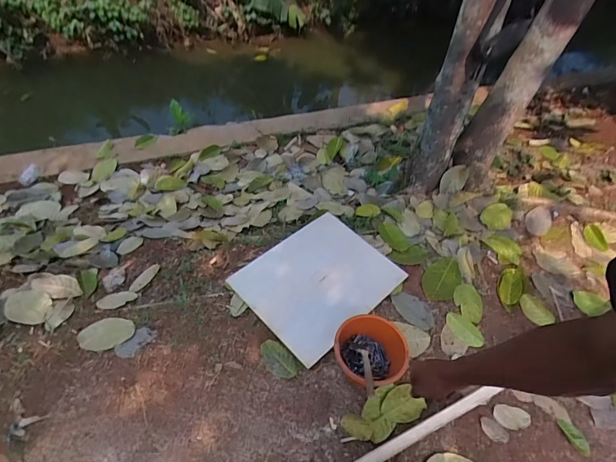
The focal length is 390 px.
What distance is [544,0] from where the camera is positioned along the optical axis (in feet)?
4.78

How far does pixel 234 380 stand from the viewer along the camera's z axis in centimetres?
135.4

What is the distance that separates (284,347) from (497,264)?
1069 mm

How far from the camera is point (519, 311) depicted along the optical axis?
1.65 m

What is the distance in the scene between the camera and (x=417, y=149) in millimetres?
1984

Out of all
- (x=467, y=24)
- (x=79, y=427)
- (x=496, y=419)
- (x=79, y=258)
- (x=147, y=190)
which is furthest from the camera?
(x=147, y=190)

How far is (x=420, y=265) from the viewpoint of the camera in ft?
5.83

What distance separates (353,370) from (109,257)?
126.6cm

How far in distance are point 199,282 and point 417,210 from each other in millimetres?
1149

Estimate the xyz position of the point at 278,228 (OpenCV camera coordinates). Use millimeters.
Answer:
(-146, -10, 1954)

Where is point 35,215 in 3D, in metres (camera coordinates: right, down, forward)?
(-1.589, -0.091, 2.273)

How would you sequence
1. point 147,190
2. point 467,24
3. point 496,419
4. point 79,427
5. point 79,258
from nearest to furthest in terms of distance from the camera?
point 79,427, point 496,419, point 467,24, point 79,258, point 147,190

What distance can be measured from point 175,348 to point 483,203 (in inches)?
65.61

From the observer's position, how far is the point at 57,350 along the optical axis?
1382 mm

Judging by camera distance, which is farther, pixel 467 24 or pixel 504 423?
pixel 467 24

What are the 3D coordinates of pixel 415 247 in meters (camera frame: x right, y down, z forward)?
(0.510, 0.076, 1.858)

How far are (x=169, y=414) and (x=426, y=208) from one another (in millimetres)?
1489

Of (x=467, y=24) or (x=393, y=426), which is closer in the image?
(x=393, y=426)

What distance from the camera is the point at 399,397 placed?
4.443ft

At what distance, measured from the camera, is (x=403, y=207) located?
2.04m

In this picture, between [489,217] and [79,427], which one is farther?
[489,217]

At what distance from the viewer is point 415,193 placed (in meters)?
2.08

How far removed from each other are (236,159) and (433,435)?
2.11m
